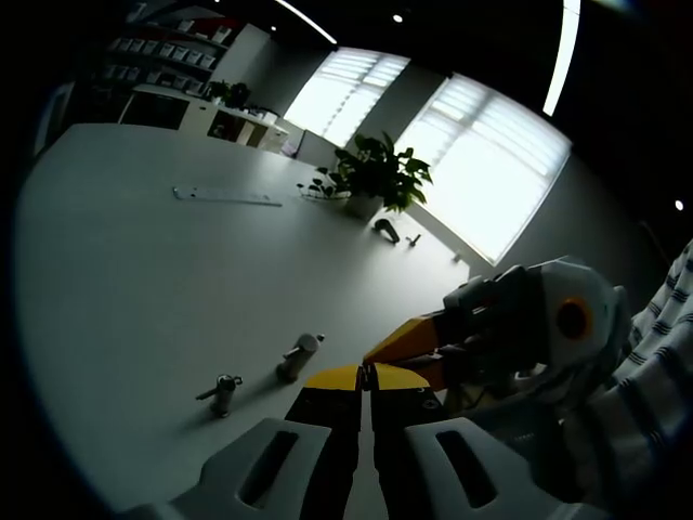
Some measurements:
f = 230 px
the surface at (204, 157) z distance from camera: 0.523 metres
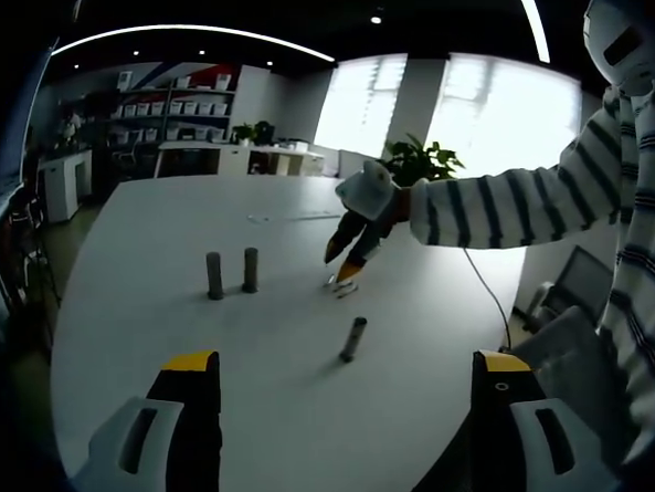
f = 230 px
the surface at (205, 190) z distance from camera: 0.733 metres
